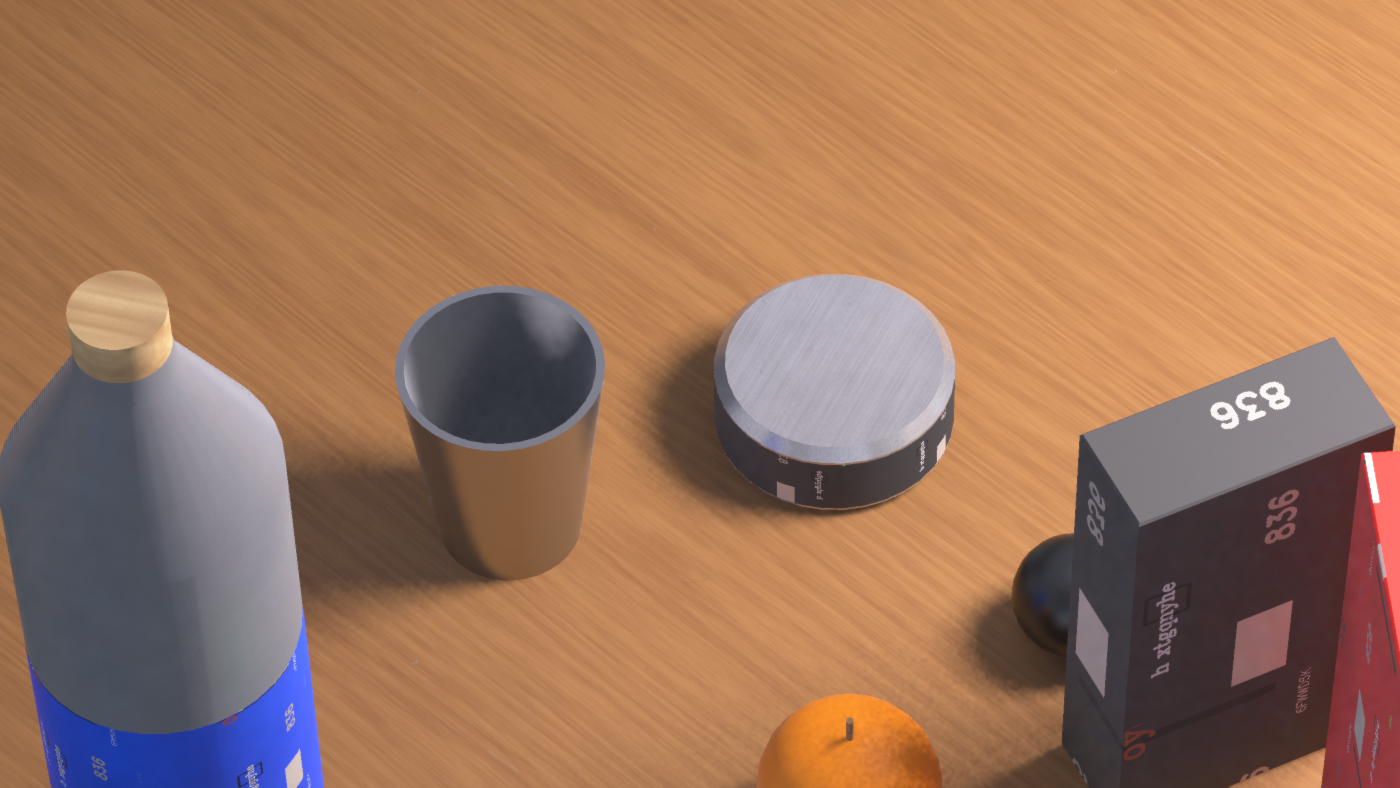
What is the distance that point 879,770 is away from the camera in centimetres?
193.8

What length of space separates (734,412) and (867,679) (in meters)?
0.107

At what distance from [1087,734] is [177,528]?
1.199ft

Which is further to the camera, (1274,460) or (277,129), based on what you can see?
(277,129)

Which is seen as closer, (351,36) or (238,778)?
(238,778)

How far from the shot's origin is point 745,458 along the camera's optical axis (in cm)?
206.6

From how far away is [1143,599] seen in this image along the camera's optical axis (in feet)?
6.176

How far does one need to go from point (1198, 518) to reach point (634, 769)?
247 millimetres

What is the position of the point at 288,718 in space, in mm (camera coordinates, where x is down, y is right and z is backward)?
(103, -130, -1862)

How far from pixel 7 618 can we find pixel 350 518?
0.411 feet

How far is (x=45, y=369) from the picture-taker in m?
2.115

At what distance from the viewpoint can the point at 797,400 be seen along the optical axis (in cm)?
205.7

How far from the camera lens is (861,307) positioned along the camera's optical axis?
208.2 cm

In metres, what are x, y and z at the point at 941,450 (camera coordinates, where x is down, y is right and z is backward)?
(0.020, 0.085, -2.076)

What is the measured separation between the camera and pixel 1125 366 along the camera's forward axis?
2.109 meters

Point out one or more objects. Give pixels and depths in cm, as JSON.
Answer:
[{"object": "box", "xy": [1215, 574], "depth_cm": 189.0}, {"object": "can", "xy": [834, 391], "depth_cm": 205.9}]

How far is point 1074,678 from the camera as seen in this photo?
196.8 cm

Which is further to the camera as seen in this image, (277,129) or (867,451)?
(277,129)
